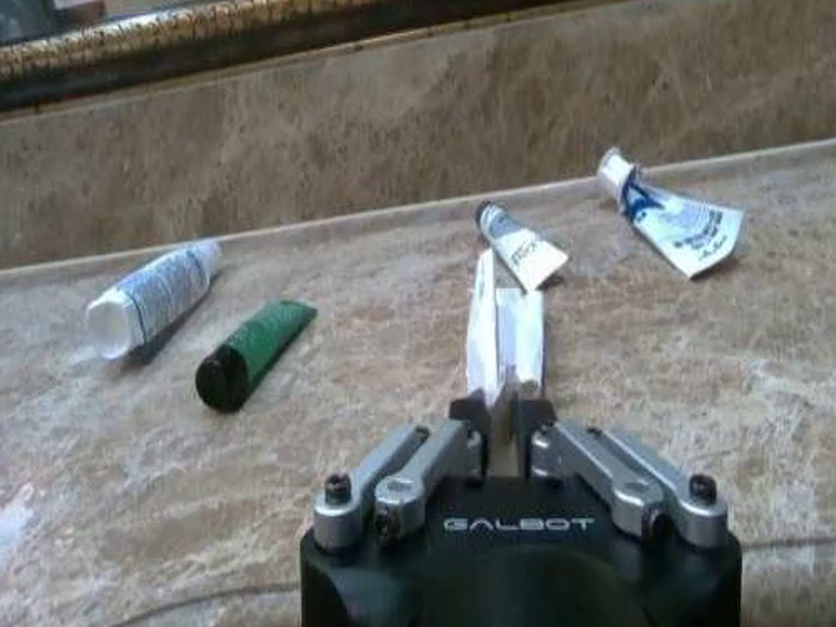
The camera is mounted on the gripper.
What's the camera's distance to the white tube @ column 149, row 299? 38.5 centimeters
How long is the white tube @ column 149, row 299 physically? 12.6 centimeters
